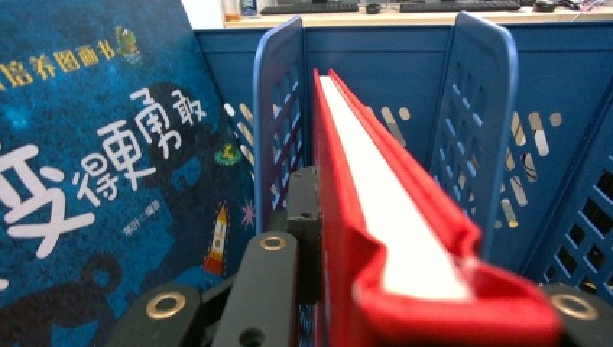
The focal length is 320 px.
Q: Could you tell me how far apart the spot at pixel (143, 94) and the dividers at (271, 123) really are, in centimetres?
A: My estimate is 6.9 cm.
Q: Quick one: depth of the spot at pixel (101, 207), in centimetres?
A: It's roughly 12.4 cm from the lens.
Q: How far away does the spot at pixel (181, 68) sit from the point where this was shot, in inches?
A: Its depth is about 6.8 in.
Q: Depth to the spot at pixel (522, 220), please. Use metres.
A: I'd say 0.213 m.
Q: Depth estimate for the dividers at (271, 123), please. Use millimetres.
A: Roughly 126 mm from the viewpoint.
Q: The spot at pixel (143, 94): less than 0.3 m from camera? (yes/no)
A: yes
